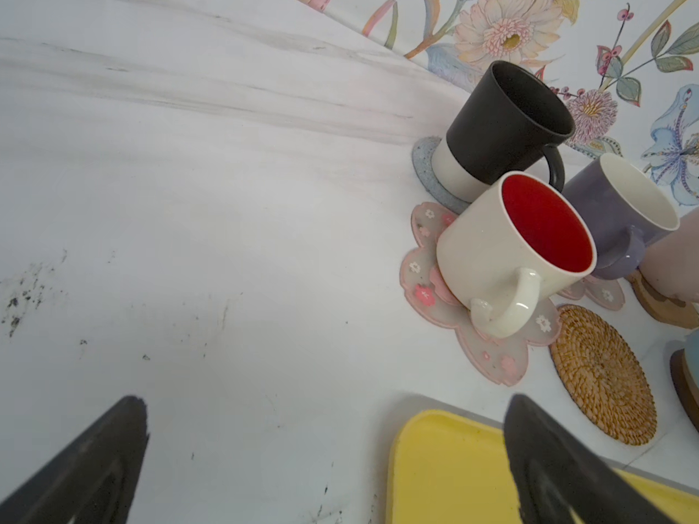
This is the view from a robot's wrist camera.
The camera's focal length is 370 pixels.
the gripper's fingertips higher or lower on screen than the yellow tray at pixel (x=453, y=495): Higher
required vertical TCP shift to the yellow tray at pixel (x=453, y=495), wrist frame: 0.15m down
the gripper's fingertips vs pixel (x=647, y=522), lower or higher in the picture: Higher
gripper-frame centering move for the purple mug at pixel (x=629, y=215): 0.27m right, then 0.06m down
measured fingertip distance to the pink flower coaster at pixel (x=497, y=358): 0.24m
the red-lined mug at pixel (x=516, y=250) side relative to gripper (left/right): Right
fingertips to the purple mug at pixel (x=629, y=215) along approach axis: 0.22m
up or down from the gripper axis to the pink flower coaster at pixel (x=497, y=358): Down
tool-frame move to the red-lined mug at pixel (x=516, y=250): 0.13m right, then 0.05m down, then 0.15m forward
